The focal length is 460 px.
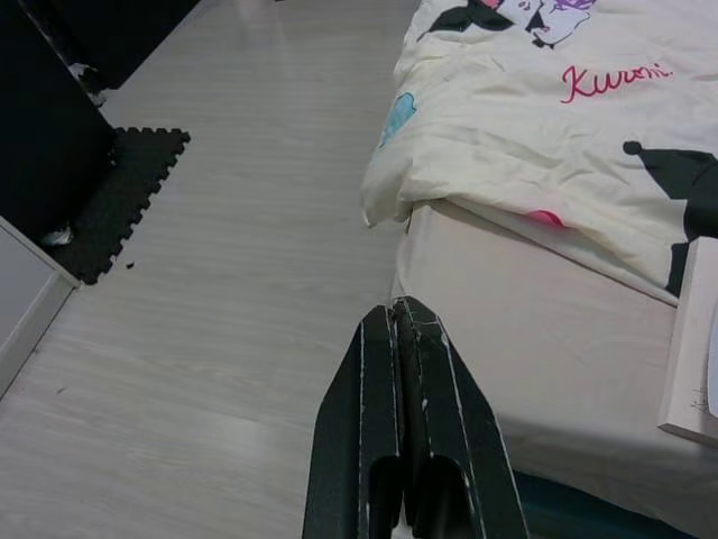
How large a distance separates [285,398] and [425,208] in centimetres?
47.8

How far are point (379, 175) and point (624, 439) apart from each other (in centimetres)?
40.7

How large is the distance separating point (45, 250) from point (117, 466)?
582 mm

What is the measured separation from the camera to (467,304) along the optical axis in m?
0.466

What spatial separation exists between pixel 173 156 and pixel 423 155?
38.30 inches

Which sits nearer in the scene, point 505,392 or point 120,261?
point 505,392

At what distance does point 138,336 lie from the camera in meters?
0.959

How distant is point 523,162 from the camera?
0.498m

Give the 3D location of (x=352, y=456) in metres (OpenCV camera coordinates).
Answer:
(-0.002, 0.027, 0.068)

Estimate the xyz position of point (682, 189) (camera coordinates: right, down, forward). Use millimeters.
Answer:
(306, -81, 449)

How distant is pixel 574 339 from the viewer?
0.429m

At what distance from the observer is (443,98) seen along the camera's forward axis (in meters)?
0.579

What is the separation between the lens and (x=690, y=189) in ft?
1.466

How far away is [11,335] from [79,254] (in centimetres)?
23.8

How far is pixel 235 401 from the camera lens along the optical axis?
852mm

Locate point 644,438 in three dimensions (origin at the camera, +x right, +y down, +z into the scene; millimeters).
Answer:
(228, 137, 380)

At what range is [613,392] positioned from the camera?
0.400 m

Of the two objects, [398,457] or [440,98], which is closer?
[398,457]

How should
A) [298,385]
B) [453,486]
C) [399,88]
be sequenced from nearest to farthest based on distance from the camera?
[453,486] < [399,88] < [298,385]

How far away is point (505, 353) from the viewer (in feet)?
1.427

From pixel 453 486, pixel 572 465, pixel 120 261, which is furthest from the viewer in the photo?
pixel 120 261

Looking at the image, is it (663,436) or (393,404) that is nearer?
(393,404)

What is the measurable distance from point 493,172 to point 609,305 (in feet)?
0.589
